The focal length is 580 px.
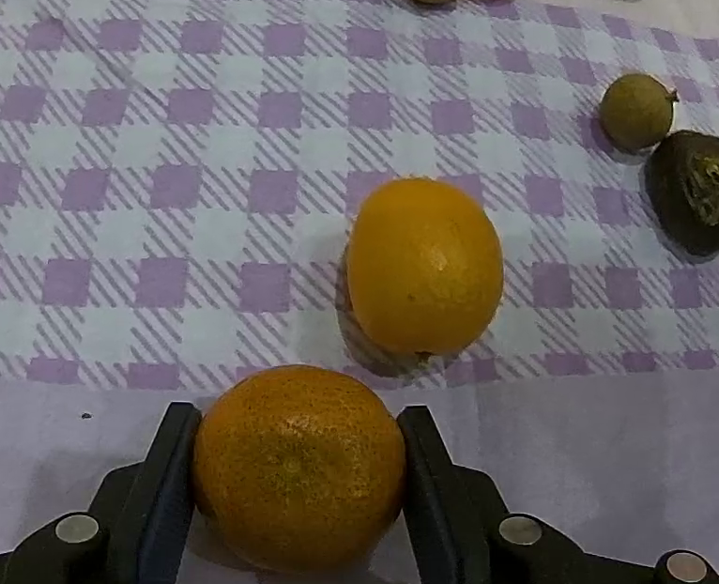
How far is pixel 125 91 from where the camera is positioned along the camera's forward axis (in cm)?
14.6

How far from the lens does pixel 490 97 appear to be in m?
0.166

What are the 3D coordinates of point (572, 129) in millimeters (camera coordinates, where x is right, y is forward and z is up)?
(68, 168, 50)

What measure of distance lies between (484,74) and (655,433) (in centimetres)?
11.7

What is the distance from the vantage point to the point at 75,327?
124 mm

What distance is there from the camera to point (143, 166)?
140mm

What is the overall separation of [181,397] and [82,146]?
0.240 feet

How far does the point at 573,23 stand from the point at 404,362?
14.2cm

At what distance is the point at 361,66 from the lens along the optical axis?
6.41 inches

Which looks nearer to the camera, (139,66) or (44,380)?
(44,380)

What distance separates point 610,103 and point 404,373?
0.105 m

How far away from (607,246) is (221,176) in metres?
0.109

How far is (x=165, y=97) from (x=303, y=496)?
11.4 centimetres

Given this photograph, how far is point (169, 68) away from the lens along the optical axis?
0.151 meters

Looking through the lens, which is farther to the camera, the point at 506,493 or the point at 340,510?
the point at 506,493

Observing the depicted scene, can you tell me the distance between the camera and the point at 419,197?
0.119 meters

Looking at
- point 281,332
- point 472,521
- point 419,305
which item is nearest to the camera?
point 472,521

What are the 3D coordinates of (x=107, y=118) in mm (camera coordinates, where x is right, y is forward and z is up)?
(-68, 142, 48)

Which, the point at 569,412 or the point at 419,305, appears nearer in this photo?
the point at 419,305

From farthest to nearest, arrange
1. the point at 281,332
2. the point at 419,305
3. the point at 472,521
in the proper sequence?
the point at 281,332
the point at 419,305
the point at 472,521

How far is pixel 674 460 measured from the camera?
0.448 ft

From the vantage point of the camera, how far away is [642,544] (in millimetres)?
128

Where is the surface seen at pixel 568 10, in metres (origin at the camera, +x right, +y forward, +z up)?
(0.081, 0.188, 0.103)
